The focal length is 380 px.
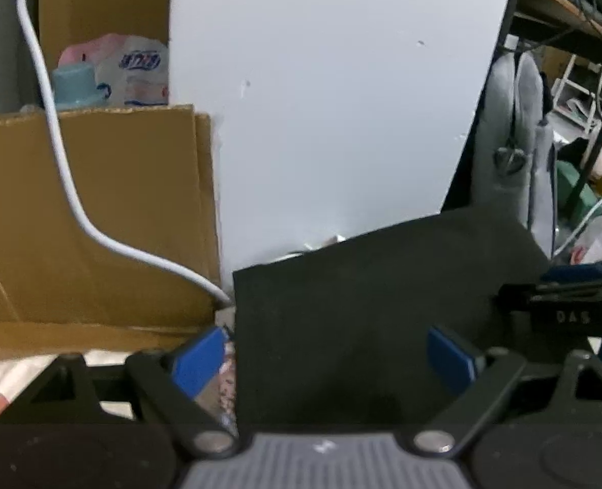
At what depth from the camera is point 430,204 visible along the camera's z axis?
0.322m

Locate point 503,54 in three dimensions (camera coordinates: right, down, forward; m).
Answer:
(0.207, -0.198, 0.313)

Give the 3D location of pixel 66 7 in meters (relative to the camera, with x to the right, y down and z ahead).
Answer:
(-0.336, -0.328, 0.374)

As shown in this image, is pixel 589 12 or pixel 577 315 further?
pixel 589 12

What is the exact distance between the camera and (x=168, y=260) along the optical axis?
279mm

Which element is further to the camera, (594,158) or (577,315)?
(594,158)

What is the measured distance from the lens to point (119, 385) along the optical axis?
3.42 inches

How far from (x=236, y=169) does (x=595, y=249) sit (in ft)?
1.683

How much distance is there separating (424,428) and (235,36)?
0.729 feet

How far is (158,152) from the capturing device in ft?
0.724

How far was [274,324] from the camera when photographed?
227 millimetres

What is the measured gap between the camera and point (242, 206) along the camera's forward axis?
0.282m

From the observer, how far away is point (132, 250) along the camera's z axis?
24.9 centimetres

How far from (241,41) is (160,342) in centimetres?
25.6

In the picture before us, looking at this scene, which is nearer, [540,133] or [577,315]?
[577,315]

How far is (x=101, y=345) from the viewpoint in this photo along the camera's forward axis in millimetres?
306

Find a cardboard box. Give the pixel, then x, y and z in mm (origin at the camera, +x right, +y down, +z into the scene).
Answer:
[62, 213], at (-177, -22, 239)

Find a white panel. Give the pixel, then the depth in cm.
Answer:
[337,60], 22.5 cm

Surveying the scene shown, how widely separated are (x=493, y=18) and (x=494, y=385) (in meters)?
0.265

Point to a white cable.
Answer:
[46, 87]

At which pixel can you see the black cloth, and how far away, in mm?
(379, 289), 243 mm
